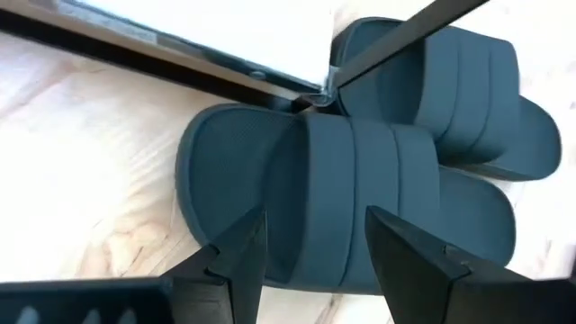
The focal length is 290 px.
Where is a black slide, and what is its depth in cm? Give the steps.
Position in the image: (317, 166)
Edge pixels: (335, 291), (355, 120)
Span in the image = √((355 − 335)² + (291 − 120)²) = 172 px
Physical span ≈ 8.3 cm
Distance from the camera = focal length × physical span / span in the image = 290 × 8.3 / 172 = 14.0 cm
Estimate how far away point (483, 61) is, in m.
0.193
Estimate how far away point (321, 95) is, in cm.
14.7
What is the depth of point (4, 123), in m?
0.126
